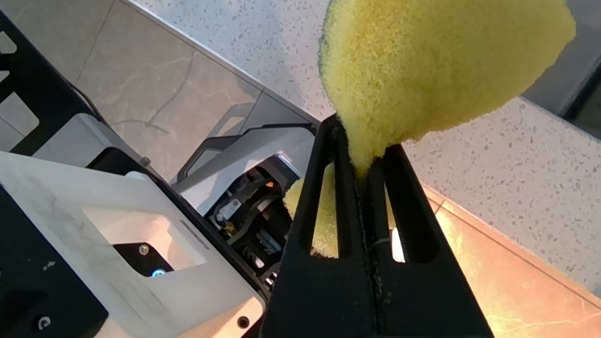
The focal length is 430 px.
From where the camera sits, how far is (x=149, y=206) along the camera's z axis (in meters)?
0.391

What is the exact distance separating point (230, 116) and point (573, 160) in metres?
1.058

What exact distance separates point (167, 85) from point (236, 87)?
222mm

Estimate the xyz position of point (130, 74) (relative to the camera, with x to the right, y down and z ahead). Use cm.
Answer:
(-53.0, -29.5, 136.3)

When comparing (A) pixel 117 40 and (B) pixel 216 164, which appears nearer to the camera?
(B) pixel 216 164

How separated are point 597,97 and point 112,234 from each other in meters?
0.498

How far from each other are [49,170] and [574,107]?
524mm

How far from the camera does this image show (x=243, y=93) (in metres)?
1.278

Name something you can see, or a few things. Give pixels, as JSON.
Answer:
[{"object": "sponge", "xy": [439, 31]}]

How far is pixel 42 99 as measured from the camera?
18.70 inches

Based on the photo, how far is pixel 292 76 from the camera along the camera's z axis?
0.373m

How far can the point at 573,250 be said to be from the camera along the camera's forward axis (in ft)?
1.070

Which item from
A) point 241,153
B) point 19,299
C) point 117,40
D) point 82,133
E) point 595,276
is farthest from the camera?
point 117,40

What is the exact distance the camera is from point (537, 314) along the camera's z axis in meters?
1.071

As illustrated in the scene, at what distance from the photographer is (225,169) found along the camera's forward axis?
919 millimetres

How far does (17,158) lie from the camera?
252 millimetres

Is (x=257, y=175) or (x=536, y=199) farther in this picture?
(x=257, y=175)

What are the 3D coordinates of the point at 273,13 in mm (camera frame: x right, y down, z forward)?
(-23, -136, 374)
